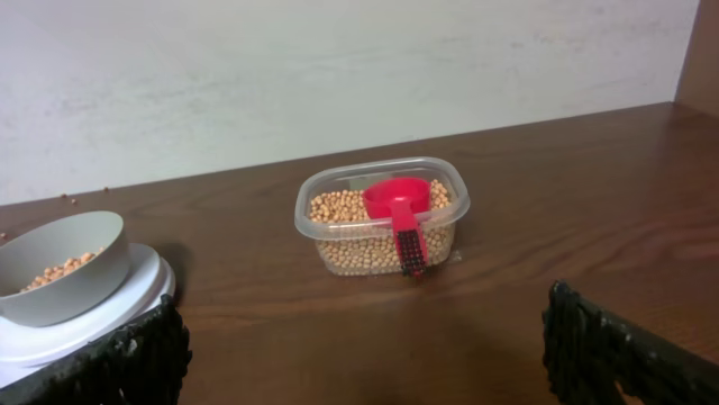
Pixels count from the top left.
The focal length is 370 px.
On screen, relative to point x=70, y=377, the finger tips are higher.
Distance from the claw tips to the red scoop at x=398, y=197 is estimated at 260 millimeters.
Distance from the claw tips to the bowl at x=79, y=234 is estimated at 387 millimeters.
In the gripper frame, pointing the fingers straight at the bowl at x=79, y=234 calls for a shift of 280 millimeters left and 111 millimeters down.
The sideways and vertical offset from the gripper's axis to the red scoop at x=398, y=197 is 39 millimeters right and 71 millimeters down.
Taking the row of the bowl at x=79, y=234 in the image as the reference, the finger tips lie below it.
